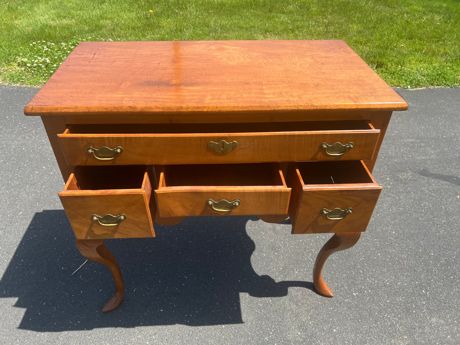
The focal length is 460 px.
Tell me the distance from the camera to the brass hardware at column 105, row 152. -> approx. 42.4 in
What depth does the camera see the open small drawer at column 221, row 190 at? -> approx. 41.8 in
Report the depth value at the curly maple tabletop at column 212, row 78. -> approx. 47.7 in
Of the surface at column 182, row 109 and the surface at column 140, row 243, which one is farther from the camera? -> the surface at column 140, row 243
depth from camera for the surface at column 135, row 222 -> approx. 43.0 in
